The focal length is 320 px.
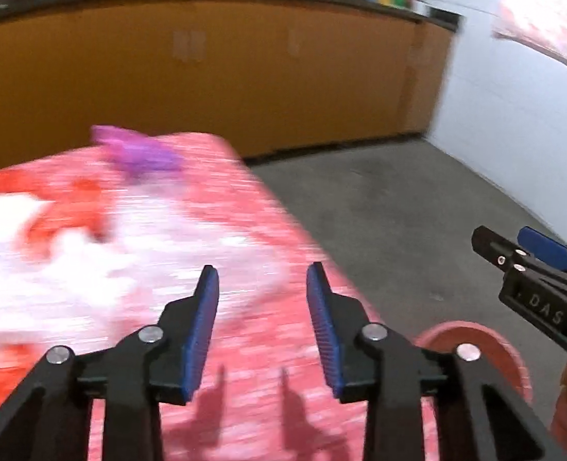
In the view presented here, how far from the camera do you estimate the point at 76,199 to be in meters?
0.25

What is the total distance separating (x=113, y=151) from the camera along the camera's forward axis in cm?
34.7

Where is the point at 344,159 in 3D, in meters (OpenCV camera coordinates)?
(0.307, -0.350, 1.542)

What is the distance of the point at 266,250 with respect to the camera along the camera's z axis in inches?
10.40

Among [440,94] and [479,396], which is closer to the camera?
[479,396]

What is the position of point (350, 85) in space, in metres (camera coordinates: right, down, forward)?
(0.317, -0.658, 1.328)

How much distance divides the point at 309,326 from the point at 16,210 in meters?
0.27

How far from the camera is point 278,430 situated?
17.7 centimetres

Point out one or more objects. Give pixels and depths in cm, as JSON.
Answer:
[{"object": "red bin", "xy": [497, 348], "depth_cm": 49.2}, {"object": "purple wrapper", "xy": [141, 155], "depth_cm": 31.4}, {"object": "pink-red patterned cloth", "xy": [213, 399], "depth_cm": 18.7}]

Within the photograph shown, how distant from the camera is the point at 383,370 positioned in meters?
0.07

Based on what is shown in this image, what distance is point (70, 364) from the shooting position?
0.203ft

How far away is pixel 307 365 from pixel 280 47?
114.9 cm

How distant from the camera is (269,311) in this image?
0.25 metres

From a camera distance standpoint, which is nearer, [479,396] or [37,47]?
[479,396]

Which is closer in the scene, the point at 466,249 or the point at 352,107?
the point at 466,249

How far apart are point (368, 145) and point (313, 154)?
0.39 meters

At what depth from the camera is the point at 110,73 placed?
81.8 centimetres

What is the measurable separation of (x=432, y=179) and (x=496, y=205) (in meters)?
0.39
